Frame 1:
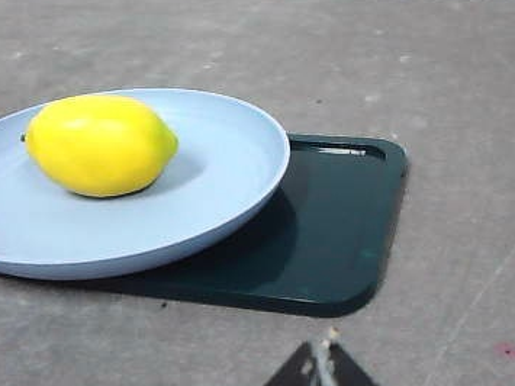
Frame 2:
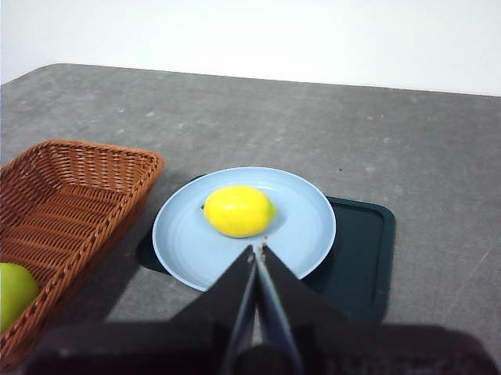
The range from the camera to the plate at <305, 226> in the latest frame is 39.7 cm.
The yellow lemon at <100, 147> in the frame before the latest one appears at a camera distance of 34.2 cm.
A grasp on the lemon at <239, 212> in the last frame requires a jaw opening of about 6.5 cm.
